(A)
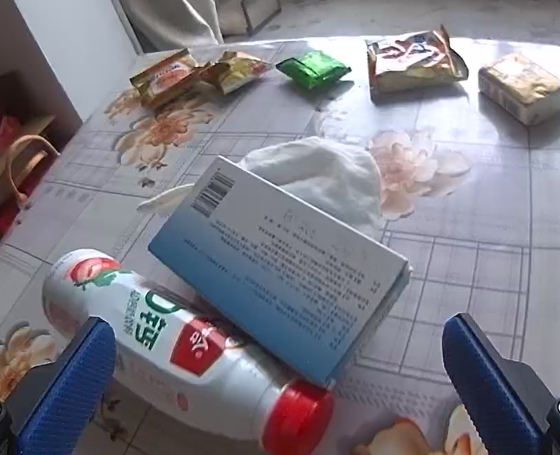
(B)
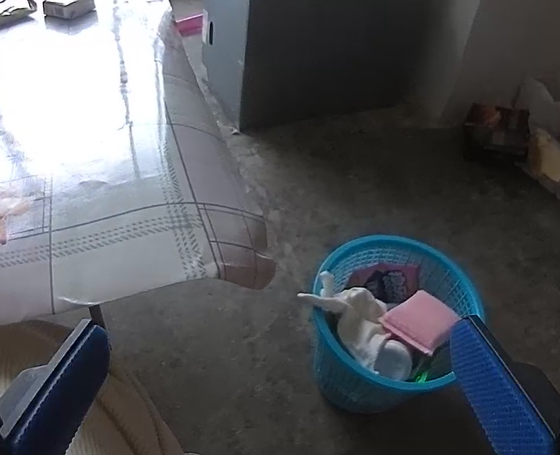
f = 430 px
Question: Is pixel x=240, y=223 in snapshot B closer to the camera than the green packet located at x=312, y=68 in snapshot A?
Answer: Yes.

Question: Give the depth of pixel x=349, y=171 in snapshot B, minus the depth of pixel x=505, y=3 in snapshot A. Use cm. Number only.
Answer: -37

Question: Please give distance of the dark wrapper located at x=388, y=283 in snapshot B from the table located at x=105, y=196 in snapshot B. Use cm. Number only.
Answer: 50

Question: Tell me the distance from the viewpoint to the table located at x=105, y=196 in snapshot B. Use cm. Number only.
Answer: 27

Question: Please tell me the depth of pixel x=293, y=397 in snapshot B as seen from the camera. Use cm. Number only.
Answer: 67

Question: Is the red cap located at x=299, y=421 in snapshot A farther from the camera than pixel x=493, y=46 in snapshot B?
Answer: No.

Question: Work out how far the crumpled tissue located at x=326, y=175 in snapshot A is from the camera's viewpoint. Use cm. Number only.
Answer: 27

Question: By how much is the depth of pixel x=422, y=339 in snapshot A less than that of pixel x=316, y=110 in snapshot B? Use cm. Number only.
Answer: 100

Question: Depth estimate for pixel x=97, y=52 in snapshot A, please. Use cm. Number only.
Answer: 104

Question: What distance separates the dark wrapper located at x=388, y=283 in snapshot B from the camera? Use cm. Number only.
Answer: 66

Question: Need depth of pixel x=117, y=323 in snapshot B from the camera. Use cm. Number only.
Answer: 72

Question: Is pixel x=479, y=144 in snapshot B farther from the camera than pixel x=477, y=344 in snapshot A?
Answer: Yes.

